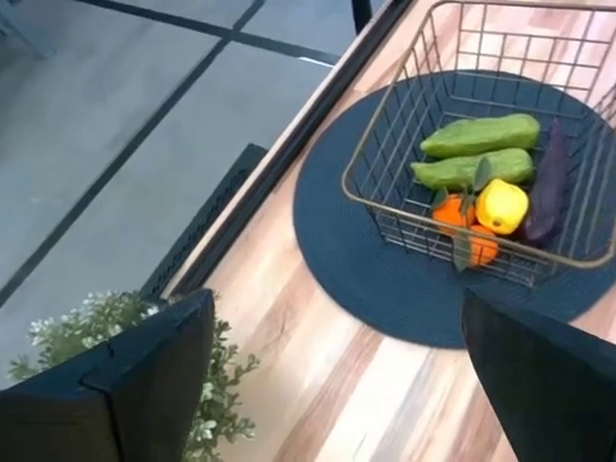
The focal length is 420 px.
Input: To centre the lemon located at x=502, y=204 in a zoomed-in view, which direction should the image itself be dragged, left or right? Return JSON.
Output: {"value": "left"}
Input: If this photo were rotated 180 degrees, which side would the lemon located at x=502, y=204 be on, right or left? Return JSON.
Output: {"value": "left"}
